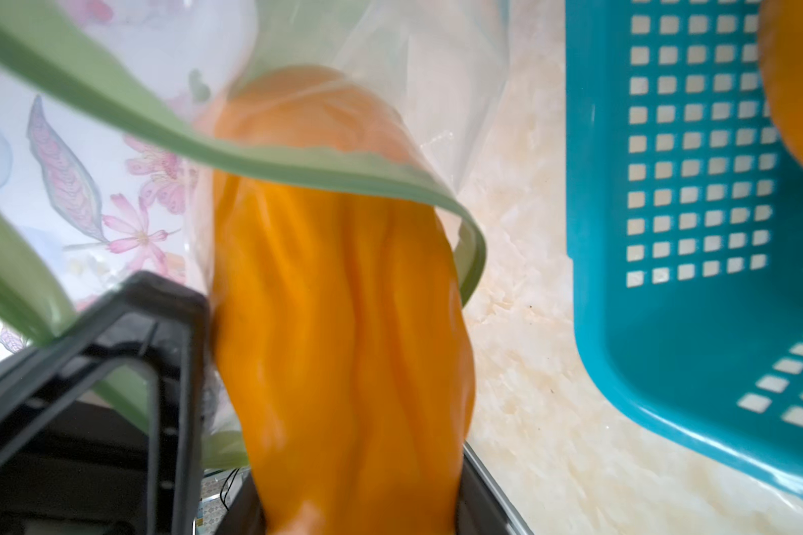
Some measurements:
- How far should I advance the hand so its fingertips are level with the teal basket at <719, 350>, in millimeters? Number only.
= 55
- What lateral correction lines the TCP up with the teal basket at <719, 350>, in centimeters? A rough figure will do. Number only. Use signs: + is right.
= 14
